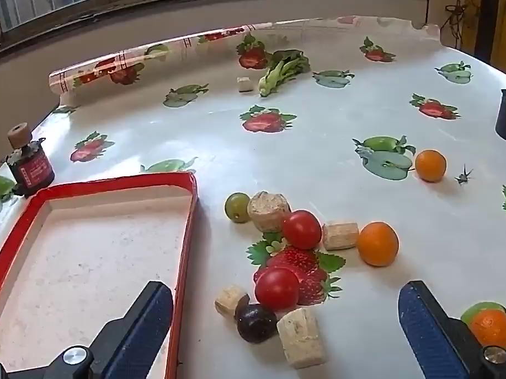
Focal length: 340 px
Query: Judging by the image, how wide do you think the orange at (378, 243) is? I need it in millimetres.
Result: 36 millimetres
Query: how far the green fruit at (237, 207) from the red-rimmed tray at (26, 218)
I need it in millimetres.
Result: 244 millimetres
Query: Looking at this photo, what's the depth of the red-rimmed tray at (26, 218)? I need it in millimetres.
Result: 298 millimetres
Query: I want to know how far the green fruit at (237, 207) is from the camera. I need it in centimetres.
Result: 30 centimetres
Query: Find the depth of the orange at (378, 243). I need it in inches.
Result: 10 inches
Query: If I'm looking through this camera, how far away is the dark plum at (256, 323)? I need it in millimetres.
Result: 213 millimetres
